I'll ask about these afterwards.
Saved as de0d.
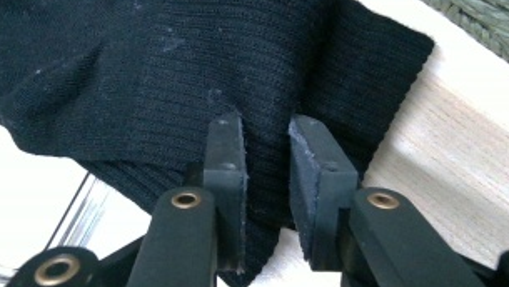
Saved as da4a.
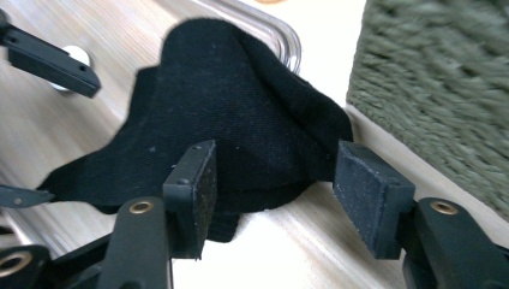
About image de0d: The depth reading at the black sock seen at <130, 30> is 11 centimetres.
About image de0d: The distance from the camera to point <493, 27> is 10 centimetres.
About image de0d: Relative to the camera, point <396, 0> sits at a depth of 12 centimetres.
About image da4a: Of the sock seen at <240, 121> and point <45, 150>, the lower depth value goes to the sock seen at <240, 121>.
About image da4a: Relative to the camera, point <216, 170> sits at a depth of 10 centimetres.
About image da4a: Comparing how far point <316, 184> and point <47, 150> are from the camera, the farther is point <47, 150>.
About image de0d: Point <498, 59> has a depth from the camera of 11 centimetres.
